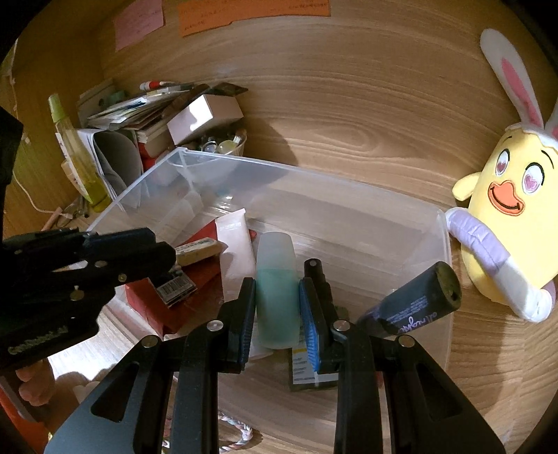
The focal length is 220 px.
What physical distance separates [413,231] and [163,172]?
238 millimetres

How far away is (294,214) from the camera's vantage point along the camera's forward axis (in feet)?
0.655

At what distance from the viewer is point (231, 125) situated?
0.264 m

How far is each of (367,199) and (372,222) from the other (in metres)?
0.025

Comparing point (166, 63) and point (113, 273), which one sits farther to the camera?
point (166, 63)

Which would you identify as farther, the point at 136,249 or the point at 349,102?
the point at 349,102

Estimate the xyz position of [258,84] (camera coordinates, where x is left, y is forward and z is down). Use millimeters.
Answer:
(21, 227, -186)

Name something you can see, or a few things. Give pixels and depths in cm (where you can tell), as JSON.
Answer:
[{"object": "dark blue tube", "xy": [414, 306], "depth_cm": 8.2}, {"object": "pale teal bottle", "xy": [277, 296], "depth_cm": 11.2}, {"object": "clear plastic bin", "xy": [443, 244]}, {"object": "barcode", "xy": [175, 288], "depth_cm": 14.3}, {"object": "braided band", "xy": [244, 431]}, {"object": "black-capped spray bottle", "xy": [316, 280]}]

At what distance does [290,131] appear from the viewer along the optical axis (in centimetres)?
26.3

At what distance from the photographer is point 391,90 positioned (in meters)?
0.171

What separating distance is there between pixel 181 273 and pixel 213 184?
104 millimetres

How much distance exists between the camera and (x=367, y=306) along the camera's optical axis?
16.1 centimetres

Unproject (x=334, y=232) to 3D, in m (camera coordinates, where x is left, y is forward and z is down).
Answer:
(-0.055, 0.194, 0.001)

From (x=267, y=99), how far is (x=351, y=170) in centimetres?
14.6

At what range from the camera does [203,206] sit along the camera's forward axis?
0.818ft

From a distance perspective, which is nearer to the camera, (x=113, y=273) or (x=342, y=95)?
(x=113, y=273)

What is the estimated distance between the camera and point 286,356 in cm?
14.0

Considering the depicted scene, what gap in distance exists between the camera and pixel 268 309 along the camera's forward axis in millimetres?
109
